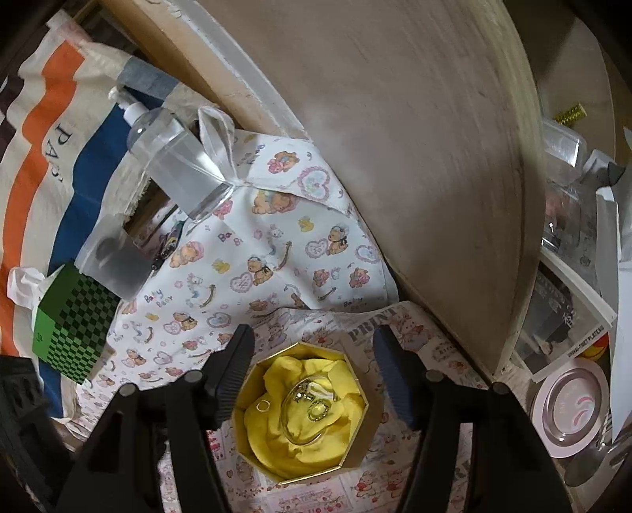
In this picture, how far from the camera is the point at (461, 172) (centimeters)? Close to 6.1 centimeters.
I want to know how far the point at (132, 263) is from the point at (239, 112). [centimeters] The distance is about 24.9 centimeters.
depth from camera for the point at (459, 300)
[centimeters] Maybe 13.1 centimeters.
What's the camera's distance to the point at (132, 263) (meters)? Depth: 0.253 meters.
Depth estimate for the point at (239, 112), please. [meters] 0.272 meters, roughly.
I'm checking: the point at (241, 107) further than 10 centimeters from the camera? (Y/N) Y
